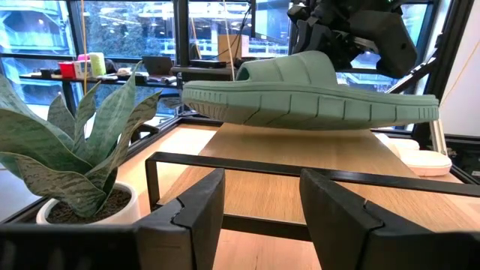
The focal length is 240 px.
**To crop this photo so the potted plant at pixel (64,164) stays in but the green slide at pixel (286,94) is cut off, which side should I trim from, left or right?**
right

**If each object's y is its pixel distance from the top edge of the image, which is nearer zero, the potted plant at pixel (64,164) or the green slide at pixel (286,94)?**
the green slide

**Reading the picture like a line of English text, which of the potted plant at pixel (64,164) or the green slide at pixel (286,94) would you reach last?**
the green slide

